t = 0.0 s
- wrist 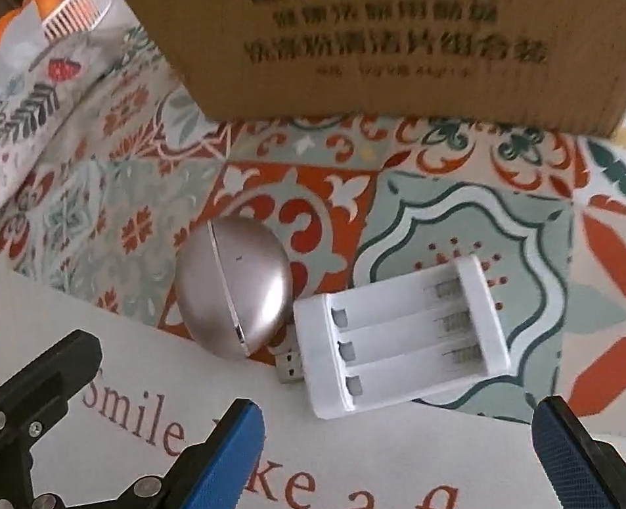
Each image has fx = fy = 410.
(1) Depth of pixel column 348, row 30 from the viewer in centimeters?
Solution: About 15.1cm.
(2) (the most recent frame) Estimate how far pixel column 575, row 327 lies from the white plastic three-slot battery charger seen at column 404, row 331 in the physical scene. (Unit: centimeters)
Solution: Just about 6.9cm.
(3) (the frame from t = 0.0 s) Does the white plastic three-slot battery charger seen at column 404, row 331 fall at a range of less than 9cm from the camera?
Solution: No.
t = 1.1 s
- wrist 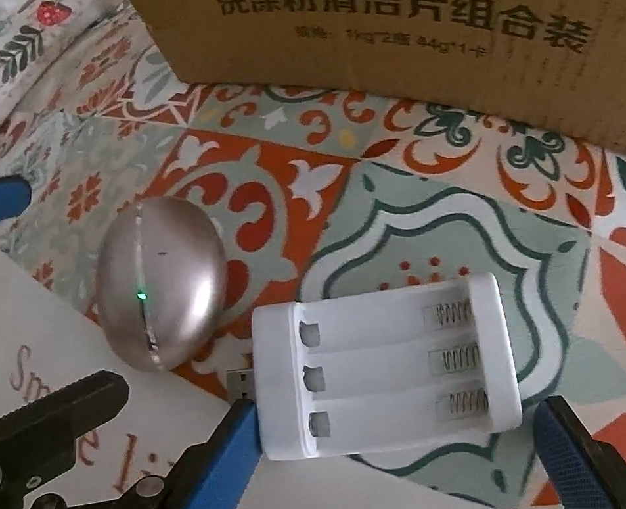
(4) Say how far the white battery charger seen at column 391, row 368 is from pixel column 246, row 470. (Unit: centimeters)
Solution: I'd say 4.9cm.
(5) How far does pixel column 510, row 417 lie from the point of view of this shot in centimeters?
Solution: Looks like 9.2cm.
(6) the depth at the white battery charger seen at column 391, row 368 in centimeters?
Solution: 10.8cm from the camera.
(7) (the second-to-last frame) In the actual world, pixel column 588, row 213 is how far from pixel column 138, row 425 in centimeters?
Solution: That's roughly 23.5cm.
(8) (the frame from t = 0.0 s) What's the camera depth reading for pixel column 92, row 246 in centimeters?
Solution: 24.0cm, roughly.
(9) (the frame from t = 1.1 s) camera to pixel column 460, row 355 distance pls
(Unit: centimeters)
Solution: Somewhere near 10.5cm.
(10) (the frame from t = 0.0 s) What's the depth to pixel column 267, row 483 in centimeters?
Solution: Around 14.7cm.
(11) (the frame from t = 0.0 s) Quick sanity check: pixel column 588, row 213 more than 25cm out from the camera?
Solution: No.
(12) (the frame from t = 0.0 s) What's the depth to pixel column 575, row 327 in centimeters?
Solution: Roughly 13.2cm.
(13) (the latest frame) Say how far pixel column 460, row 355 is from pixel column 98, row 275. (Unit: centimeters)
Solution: About 12.6cm.
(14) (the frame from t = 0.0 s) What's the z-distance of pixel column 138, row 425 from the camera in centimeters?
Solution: Estimated at 17.7cm.
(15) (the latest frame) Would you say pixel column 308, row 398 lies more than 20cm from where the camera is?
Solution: No.
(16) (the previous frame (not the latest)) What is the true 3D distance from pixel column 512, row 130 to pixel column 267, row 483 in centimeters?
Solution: My estimate is 19.8cm.
